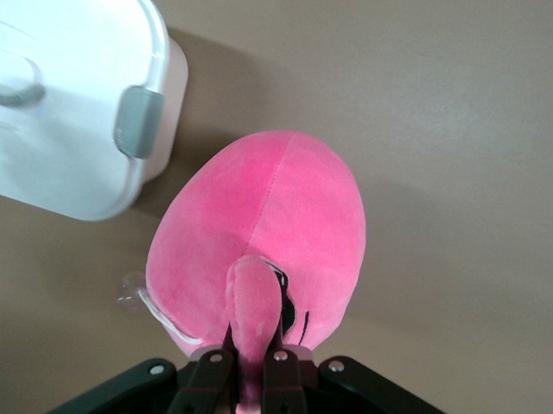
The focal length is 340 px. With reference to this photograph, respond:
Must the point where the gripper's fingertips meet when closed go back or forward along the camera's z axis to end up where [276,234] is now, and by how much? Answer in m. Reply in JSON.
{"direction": "forward", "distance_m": 0.023}

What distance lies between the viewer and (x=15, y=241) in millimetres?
534

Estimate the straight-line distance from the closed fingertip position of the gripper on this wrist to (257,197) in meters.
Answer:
0.073

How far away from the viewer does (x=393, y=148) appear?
0.444 m

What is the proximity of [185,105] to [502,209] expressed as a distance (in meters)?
0.454

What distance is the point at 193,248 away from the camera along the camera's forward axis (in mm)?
181

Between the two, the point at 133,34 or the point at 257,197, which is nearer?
the point at 257,197

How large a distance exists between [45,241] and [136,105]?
1.180 ft

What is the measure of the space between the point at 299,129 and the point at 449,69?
201 mm

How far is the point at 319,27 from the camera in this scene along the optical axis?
41.8 cm

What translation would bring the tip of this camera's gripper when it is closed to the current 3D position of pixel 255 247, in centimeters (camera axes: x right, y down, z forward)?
(-0.2, -3.9, 1.6)

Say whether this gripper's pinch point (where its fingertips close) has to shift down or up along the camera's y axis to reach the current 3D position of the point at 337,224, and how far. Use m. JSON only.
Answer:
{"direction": "up", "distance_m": 0.050}

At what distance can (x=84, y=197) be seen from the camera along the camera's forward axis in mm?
337

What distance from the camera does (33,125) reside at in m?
0.323

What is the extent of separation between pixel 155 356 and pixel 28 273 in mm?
249

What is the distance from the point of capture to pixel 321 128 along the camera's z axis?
447 millimetres

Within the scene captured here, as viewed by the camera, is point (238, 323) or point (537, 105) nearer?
point (238, 323)

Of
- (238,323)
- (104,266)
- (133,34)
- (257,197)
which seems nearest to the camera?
(238,323)

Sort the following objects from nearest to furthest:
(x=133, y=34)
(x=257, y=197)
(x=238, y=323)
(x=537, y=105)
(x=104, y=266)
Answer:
1. (x=238, y=323)
2. (x=257, y=197)
3. (x=133, y=34)
4. (x=537, y=105)
5. (x=104, y=266)

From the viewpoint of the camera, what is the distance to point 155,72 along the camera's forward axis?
1.016 feet

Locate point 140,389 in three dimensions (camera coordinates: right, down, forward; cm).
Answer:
(-4.2, 5.5, 10.0)

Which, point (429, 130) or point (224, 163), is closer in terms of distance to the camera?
point (224, 163)

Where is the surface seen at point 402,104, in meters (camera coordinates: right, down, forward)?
(0.160, -0.134, 0.430)

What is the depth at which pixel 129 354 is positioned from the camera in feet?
1.859

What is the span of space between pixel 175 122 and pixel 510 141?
1.439 ft

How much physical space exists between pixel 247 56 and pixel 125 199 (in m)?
0.241

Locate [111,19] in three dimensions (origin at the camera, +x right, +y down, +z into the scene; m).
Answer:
(-0.147, -0.166, 0.290)
